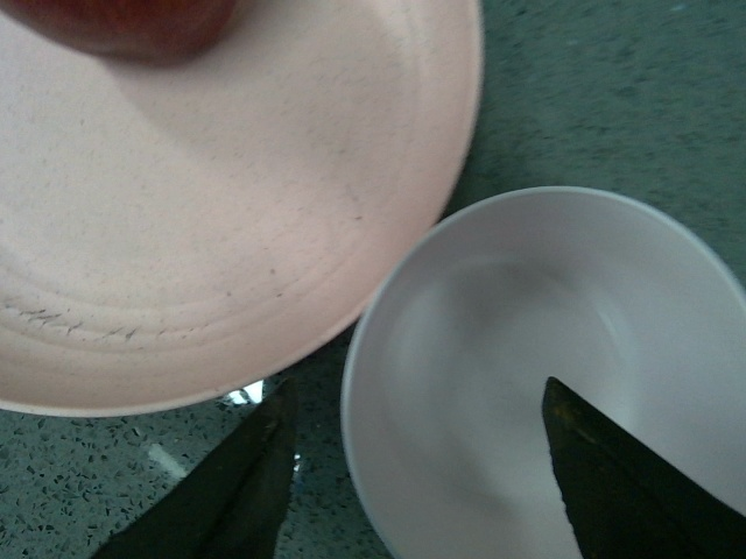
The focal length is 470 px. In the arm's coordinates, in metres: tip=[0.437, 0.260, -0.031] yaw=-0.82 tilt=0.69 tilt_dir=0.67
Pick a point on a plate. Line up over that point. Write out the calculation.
Plate: pixel (208, 212)
Spot straight below the gripper: (384, 379)
Error right in the image: about -0.063 m
Error up in the image: about 0.056 m
Image right, in the arm's axes = (cos(yaw), sin(yaw)) = (cos(-0.82), sin(-0.82)) = (0.682, -0.731)
Image up, in the arm's axes = (-sin(yaw), cos(yaw)) = (0.731, 0.682)
Move = error right * image right + error up * image up = -0.063 * (0.682, -0.731) + 0.056 * (0.731, 0.682) = (-0.002, 0.084) m
Goal = tip + move = (0.437, 0.260) + (-0.002, 0.084) = (0.435, 0.344) m
Length of the move = sqrt((-0.002)^2 + 0.084^2) = 0.084 m
Lined up to begin with (within 0.02 m)? 0.084 >= 0.02, so no
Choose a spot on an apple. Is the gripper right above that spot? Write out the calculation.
Apple: pixel (161, 32)
Spot straight below the gripper: (384, 379)
Error right in the image: about -0.075 m
Error up in the image: about 0.106 m
Image right, in the arm's axes = (cos(yaw), sin(yaw)) = (cos(-0.82), sin(-0.82)) = (0.682, -0.731)
Image up, in the arm's axes = (-sin(yaw), cos(yaw)) = (0.731, 0.682)
Move = error right * image right + error up * image up = -0.075 * (0.682, -0.731) + 0.106 * (0.731, 0.682) = (0.026, 0.127) m
Goal = tip + move = (0.437, 0.260) + (0.026, 0.127) = (0.463, 0.387) m
Length of the move = sqrt(0.026^2 + 0.127^2) = 0.130 m
Lined up (within 0.02 m)? 0.130 >= 0.02, so no
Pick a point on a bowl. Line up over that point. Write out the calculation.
Bowl: pixel (574, 284)
Spot straight below the gripper: (384, 379)
Error right in the image: about 0.065 m
Error up in the image: about 0.033 m
Image right, in the arm's axes = (cos(yaw), sin(yaw)) = (cos(-0.82), sin(-0.82)) = (0.682, -0.731)
Image up, in the arm's axes = (-sin(yaw), cos(yaw)) = (0.731, 0.682)
Move = error right * image right + error up * image up = 0.065 * (0.682, -0.731) + 0.033 * (0.731, 0.682) = (0.068, -0.025) m
Goal = tip + move = (0.437, 0.260) + (0.068, -0.025) = (0.505, 0.235) m
Length of the move = sqrt(0.068^2 + (-0.025)^2) = 0.072 m
Lined up to begin with (within 0.02 m)? 0.072 >= 0.02, so no
